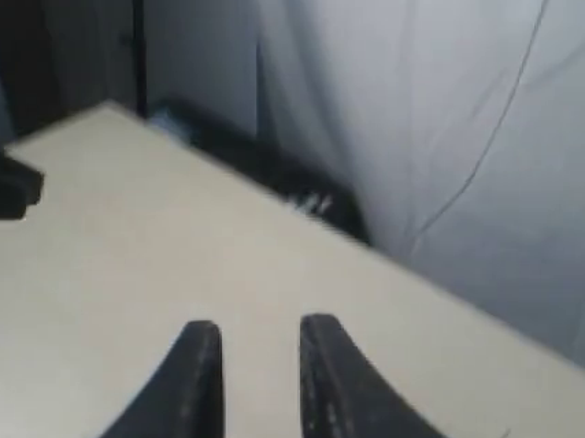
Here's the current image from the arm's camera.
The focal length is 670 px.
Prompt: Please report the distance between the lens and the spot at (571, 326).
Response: 93.7 centimeters

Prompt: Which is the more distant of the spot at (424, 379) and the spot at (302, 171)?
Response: the spot at (302, 171)

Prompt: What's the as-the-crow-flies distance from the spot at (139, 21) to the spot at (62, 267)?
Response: 70.4 centimeters

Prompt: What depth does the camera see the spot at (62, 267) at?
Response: 84.3 centimeters

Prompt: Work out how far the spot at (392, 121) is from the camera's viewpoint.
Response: 102.2 centimeters

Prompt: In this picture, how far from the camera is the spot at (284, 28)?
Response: 113.5 centimeters

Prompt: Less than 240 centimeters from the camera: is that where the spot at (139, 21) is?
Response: yes

